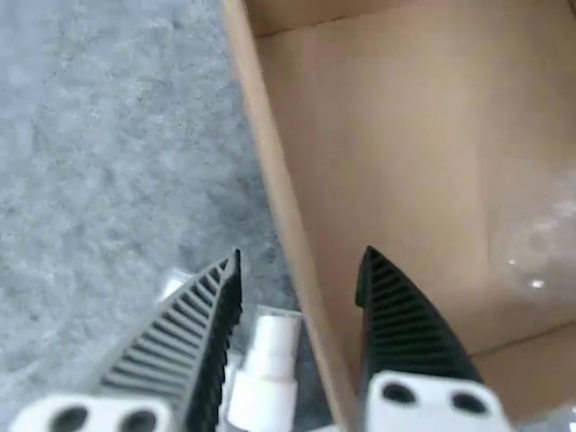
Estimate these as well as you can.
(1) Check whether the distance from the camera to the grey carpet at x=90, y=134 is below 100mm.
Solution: no
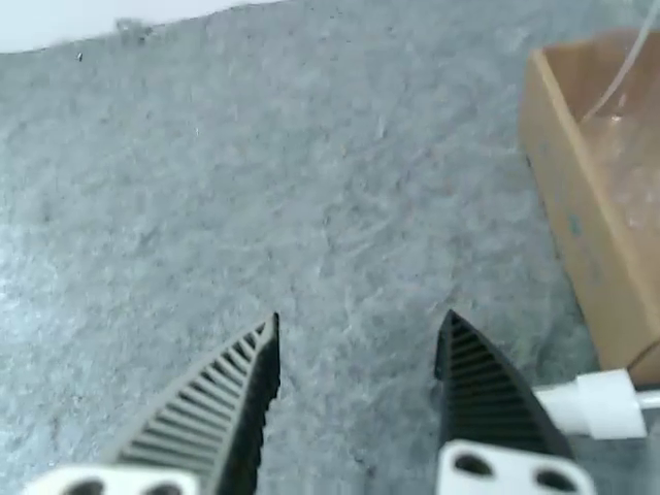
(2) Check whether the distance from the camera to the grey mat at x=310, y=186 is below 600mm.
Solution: yes
